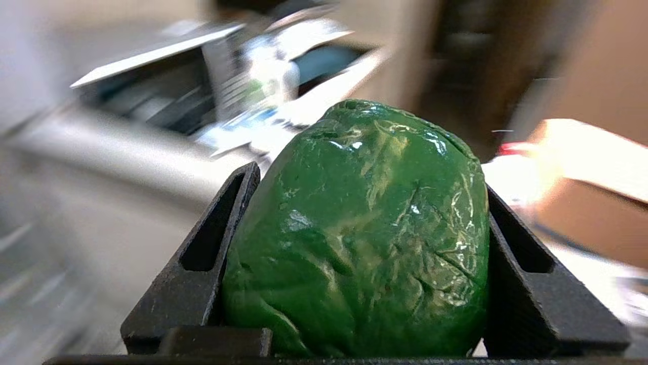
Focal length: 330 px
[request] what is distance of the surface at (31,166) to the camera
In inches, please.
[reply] 15
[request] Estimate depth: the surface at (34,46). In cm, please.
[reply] 43
